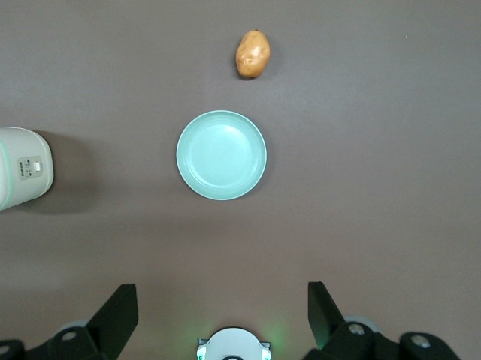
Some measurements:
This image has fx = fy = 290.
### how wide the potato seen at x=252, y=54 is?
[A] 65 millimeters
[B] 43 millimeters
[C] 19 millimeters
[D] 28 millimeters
A

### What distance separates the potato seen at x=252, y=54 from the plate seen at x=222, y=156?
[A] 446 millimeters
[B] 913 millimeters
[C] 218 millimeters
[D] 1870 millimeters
C

